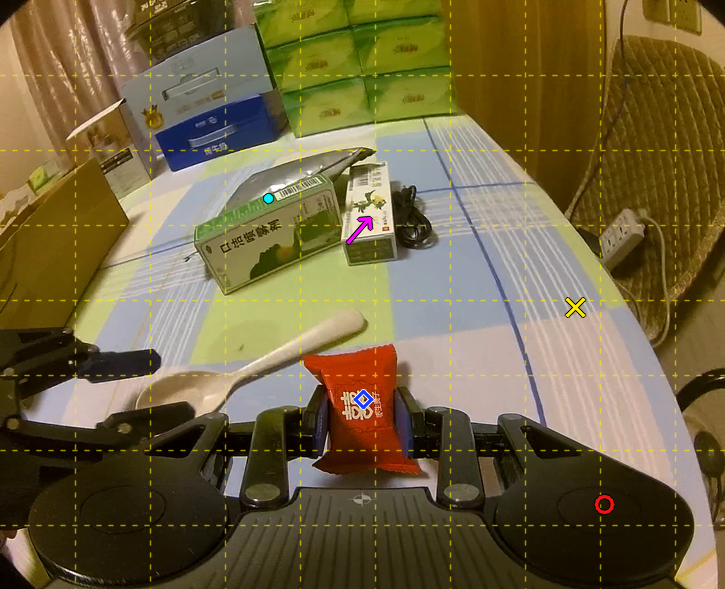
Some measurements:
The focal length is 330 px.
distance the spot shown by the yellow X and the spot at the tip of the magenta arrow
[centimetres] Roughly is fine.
16
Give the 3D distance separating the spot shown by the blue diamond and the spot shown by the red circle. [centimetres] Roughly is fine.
10
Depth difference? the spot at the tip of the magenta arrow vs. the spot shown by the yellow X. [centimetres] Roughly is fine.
6
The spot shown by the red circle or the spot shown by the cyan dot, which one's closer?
spot shown by the red circle
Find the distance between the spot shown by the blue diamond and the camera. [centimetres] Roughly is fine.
13
